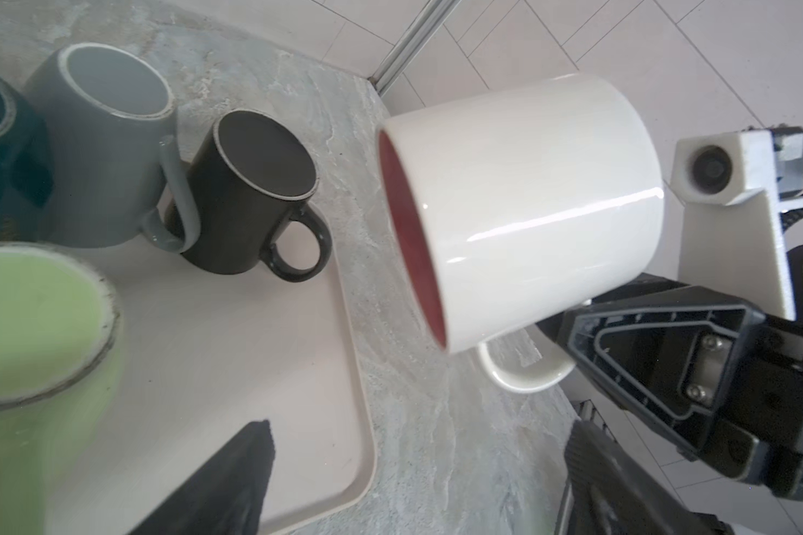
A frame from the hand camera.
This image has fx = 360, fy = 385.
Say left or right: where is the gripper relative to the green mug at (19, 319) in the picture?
Right
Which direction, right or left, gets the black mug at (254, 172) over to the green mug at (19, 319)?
Left
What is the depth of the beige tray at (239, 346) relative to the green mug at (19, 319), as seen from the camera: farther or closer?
Farther
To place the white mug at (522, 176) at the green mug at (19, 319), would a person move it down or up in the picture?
Down
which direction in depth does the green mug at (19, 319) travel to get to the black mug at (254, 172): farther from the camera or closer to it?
Farther
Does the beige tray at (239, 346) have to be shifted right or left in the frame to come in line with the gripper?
Right
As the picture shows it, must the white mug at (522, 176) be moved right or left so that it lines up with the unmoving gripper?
Left
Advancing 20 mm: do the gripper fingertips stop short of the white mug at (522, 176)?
Yes
